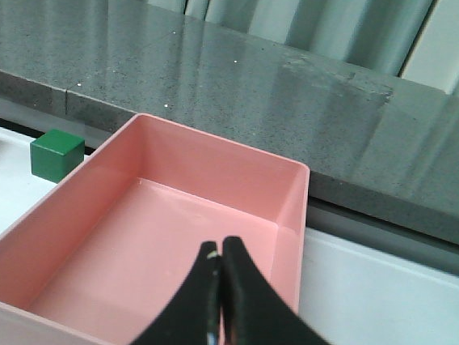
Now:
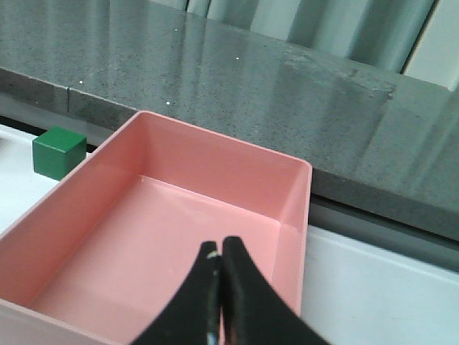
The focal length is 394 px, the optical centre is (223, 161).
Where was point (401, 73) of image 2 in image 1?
[398, 76]
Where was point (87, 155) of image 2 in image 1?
[85, 157]
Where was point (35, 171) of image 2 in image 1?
[33, 173]
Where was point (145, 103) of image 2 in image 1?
[144, 105]
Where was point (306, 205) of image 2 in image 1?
[304, 207]
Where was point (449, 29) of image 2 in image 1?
[446, 33]
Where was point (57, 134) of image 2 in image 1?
[55, 136]
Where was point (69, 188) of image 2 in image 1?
[66, 190]
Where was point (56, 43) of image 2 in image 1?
[55, 45]
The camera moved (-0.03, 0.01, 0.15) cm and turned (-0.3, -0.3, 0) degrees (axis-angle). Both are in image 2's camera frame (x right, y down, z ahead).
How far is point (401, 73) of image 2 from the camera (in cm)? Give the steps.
Match in image 1: (398, 76)
Lens distortion: small
Corrected for the turn = (398, 76) rotated by (0.3, 0.3, 0) degrees = (401, 74)
Shift in y = 74 - 73 = 1 px, too small to triangulate
Estimated depth ≈ 98.8 cm
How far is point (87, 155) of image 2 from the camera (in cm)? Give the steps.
Match in image 1: (85, 157)
Lens distortion: small
Corrected for the turn = (85, 157) rotated by (0.3, 0.3, 0) degrees = (87, 155)
Shift in x = 87 - 87 = 0 px, too small to triangulate
Estimated depth ≈ 57.4 cm
